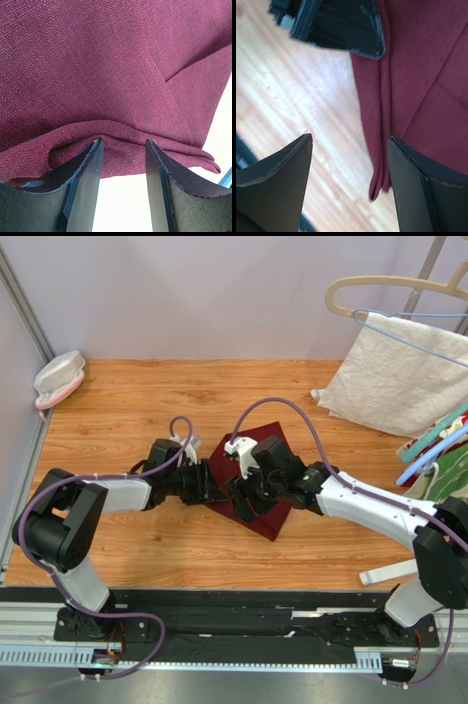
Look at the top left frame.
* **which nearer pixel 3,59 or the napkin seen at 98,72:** Pixel 3,59
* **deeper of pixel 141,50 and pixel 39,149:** Pixel 141,50
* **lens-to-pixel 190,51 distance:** 20.8 cm
